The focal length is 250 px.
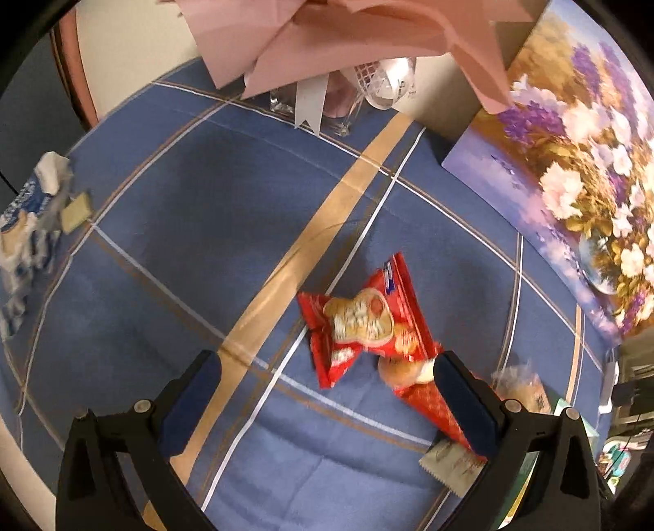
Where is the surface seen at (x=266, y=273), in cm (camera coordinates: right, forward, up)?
(-4.6, 19.1, 0.6)

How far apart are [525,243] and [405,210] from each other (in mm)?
212

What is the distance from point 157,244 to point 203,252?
0.155 feet

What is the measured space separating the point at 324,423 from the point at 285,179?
0.700 ft

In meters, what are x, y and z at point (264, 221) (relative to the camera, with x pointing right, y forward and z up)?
(-0.052, 0.206, 0.050)

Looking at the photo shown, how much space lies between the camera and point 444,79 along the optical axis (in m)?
0.234

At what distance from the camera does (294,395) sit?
0.546ft

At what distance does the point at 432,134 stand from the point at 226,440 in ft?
1.429

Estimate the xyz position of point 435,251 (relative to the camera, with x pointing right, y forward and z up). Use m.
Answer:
(0.108, 0.231, 0.028)

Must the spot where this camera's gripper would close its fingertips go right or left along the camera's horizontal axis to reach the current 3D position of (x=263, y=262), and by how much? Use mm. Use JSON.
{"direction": "left", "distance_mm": 49}

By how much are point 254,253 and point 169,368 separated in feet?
0.371

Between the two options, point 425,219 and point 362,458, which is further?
point 425,219

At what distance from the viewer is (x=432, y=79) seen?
24.3cm

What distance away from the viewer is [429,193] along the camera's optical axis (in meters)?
0.257

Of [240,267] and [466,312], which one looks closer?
[240,267]

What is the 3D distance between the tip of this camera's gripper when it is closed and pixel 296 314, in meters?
0.060

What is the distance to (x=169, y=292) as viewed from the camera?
17.0cm

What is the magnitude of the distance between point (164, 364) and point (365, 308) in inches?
5.93

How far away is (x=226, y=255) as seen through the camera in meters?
0.190

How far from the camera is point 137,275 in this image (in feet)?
0.550

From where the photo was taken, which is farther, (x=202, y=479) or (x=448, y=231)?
(x=448, y=231)

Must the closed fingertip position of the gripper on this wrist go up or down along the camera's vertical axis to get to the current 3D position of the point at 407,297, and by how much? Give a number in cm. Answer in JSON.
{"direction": "up", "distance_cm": 2.3}

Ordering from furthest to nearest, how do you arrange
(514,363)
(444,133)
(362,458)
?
(444,133), (514,363), (362,458)

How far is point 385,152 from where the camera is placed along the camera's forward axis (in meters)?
0.265

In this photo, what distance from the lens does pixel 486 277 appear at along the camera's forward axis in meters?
0.236

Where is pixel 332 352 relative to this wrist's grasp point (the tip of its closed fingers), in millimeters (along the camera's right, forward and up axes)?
(5, 18, -9)

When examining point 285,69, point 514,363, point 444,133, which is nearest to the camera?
point 285,69
